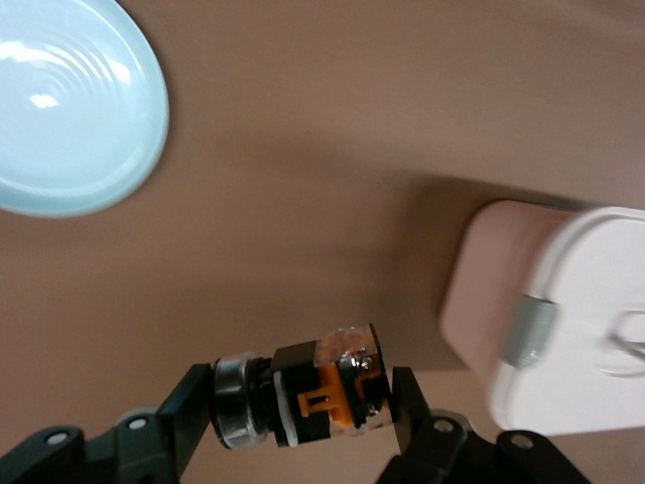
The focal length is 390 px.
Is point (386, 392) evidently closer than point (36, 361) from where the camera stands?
Yes

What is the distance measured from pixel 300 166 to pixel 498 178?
240 mm

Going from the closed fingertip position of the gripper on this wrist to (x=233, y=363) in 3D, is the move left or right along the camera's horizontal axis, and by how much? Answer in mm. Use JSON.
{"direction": "left", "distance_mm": 25}

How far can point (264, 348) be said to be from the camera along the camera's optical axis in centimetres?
44.1

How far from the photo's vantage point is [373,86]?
0.381 metres

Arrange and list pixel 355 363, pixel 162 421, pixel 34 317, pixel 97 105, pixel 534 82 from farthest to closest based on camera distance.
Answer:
pixel 534 82 > pixel 34 317 > pixel 97 105 > pixel 355 363 > pixel 162 421

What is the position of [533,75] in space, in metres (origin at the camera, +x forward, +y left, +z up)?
(0.428, -0.230, 0.189)

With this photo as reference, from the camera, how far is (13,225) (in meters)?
0.329

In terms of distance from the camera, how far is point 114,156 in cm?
33.1

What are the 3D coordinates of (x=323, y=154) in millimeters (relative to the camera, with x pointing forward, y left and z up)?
(389, 3, 91)

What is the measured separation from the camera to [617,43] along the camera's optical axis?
0.445m

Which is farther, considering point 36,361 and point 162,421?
point 36,361

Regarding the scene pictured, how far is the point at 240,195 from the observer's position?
1.240 feet

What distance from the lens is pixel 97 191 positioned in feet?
1.089

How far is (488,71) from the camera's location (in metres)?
0.411

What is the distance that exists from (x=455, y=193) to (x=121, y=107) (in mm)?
346

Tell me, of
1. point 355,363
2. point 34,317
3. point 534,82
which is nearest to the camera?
point 355,363

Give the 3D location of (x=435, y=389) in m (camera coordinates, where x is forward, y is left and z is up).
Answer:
(0.544, -0.154, -0.200)

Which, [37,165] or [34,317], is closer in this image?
[37,165]

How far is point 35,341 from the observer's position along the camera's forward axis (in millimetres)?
365

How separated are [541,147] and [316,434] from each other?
45.6 cm

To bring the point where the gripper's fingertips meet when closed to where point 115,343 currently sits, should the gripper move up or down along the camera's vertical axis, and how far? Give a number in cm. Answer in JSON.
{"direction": "down", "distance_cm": 3.5}

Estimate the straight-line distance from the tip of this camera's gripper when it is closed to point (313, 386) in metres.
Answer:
0.031

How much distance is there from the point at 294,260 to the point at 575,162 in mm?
372

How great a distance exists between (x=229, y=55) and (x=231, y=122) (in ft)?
0.182

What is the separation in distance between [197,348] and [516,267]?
0.332 metres

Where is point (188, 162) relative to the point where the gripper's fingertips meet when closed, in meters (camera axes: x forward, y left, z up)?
(0.190, 0.114, 0.138)
